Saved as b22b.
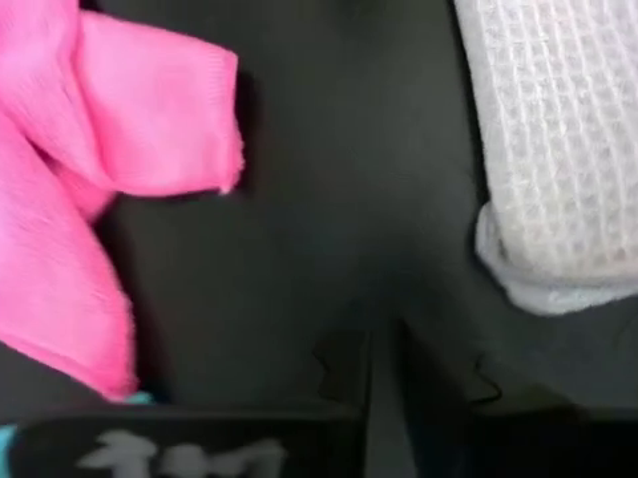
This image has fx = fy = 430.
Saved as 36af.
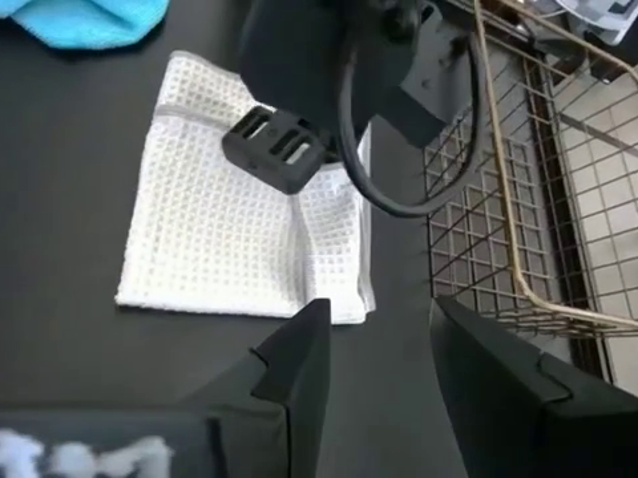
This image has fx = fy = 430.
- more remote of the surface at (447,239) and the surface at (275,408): the surface at (447,239)
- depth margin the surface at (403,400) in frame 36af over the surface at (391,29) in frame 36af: 184 millimeters
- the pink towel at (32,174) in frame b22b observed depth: 182 millimeters
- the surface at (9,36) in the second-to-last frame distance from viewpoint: 185 millimeters
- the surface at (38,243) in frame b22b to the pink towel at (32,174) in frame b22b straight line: 29 millimeters
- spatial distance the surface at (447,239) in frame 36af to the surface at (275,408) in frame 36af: 380 millimeters
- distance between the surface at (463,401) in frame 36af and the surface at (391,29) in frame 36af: 124 millimeters
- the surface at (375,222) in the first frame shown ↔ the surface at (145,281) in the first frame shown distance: 106 millimeters
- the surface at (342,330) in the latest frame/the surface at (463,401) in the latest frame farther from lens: the surface at (342,330) in the latest frame
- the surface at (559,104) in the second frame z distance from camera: 562 millimeters
